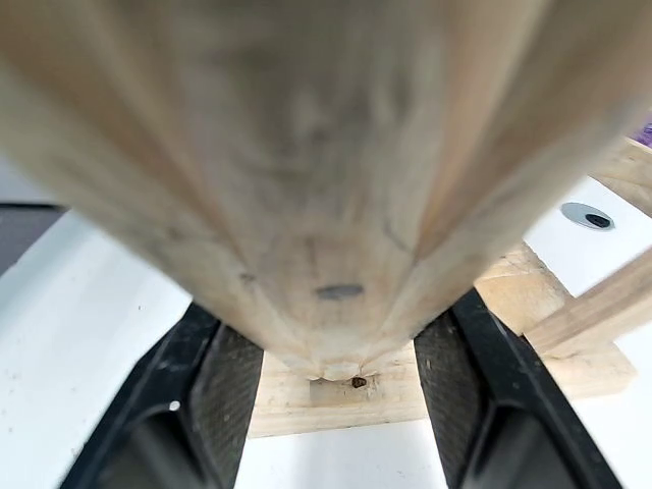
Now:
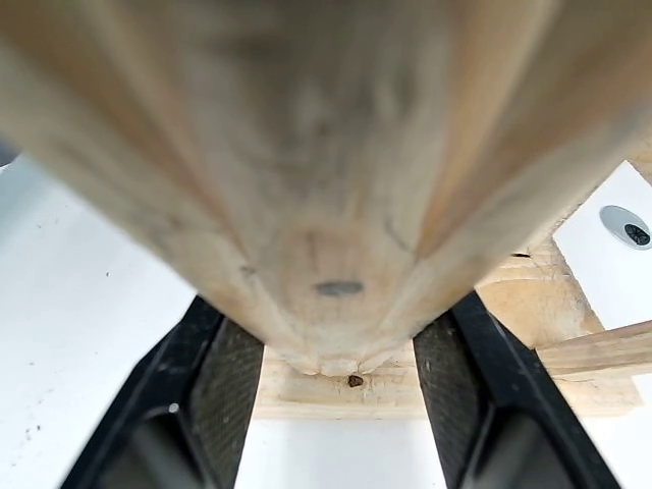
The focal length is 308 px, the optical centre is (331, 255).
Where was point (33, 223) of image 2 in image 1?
[64, 286]
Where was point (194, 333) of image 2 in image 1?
on the gripper
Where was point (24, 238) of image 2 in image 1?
[57, 299]
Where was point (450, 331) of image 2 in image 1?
on the gripper
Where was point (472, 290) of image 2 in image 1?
on the gripper
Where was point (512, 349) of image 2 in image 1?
on the gripper
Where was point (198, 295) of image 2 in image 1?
on the gripper
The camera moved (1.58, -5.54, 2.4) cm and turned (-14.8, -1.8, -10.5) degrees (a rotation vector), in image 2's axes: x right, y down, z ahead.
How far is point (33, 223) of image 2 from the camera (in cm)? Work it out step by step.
Match in image 1: (64, 286)
Lens distortion: small
Without the rotation = (64, 286) rotated by (14.8, 1.8, 10.5) degrees = (80, 158)
Disparity in y = 158 − 223 = -65 px
Pixels from centre = 158 − 255 = -97 px
Depth = (focal length × move down − pixels from centre × move ahead) / disparity = (308 × (-5.54) − (-97) × 2.4) / (-65) = (-1706.32 − (-232.8)) / (-65) = -1473.52 / (-65) = 22.7 cm
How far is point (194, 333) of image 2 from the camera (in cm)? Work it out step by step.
Match in image 1: it moves with the camera, so can't triangulate
Depth by eye ≈ 6.2 cm
